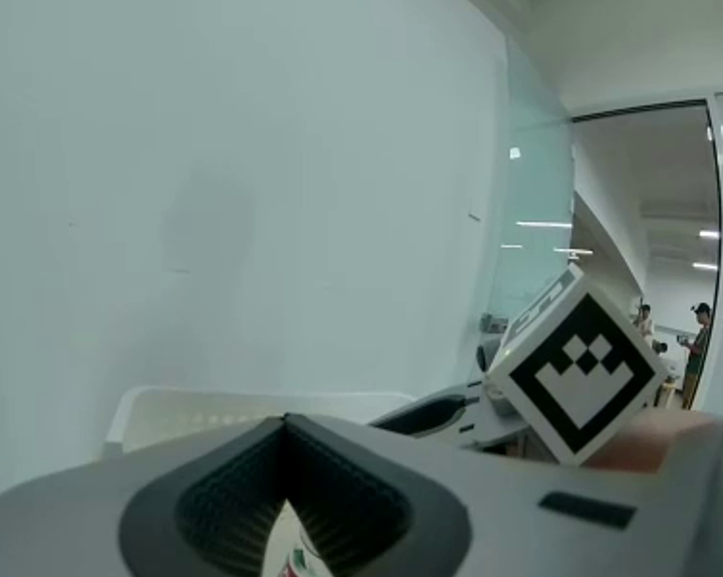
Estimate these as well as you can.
Is the spot at x=465, y=181 further away from the camera than the spot at x=140, y=221? Yes or no? -> yes
The spot at x=139, y=133 or the spot at x=424, y=407, which one's closer? -> the spot at x=424, y=407
Give the depth of the spot at x=449, y=77 relative to the camera. -> 1.030 m
Is the spot at x=188, y=23 out past 0.3 m from the camera? Yes or no? -> yes
Estimate, in the real 3D scene, the distance from the spot at x=449, y=77 to the spot at x=140, y=221. -> 1.233 m
How far is the spot at x=259, y=56 from where the picture was taken? -> 0.617 m
From the spot at x=139, y=133, how far is the spot at x=424, y=407? -> 0.770 m
Give the 3D distance separating the spot at x=259, y=56 and the spot at x=465, y=181. -> 0.882 m
